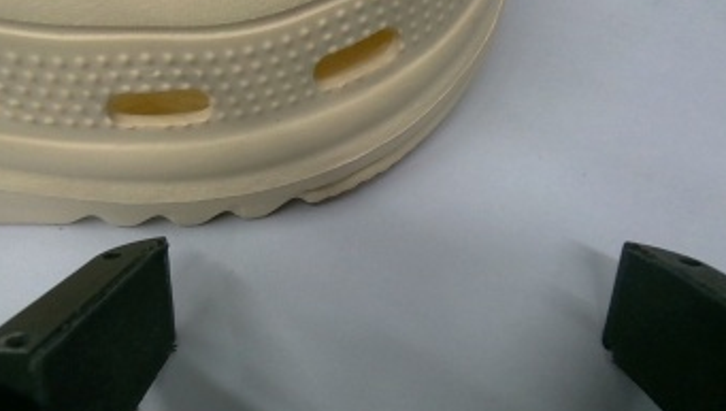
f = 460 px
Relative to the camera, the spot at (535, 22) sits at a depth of 5.9 inches.
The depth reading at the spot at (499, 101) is 5.3 inches.
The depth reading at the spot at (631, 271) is 3.2 inches.
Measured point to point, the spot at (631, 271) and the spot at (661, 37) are 4.0 inches apart.
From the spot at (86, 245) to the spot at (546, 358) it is 4.1 inches.
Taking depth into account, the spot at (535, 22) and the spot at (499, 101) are 1.4 inches apart.
